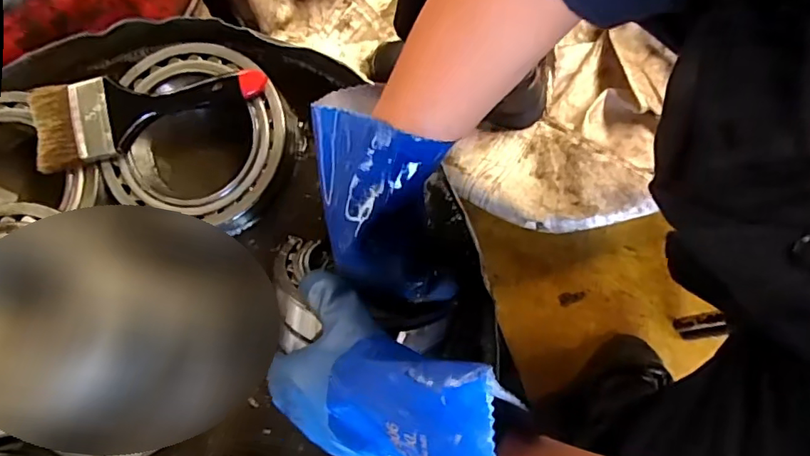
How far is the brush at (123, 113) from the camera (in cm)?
45.9
